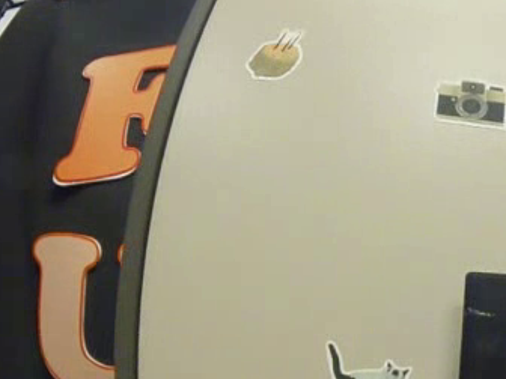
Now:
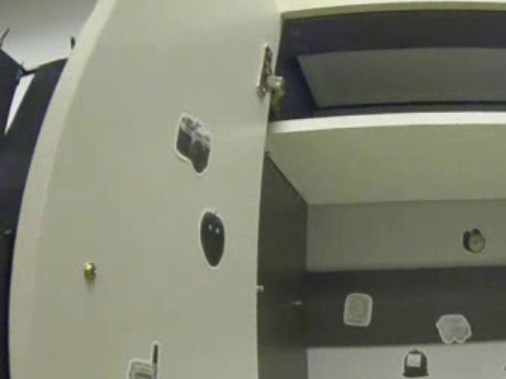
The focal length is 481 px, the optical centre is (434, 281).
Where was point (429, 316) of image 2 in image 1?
hidden
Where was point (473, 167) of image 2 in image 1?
hidden
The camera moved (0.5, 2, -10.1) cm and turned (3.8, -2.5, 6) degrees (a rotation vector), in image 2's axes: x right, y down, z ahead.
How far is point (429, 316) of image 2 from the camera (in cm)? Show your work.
Same point in image 1: hidden, so can't triangulate
Depth by eye ≈ 72.4 cm
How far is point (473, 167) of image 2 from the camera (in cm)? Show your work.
Same point in image 1: hidden, so can't triangulate
Depth by eye ≈ 58.2 cm
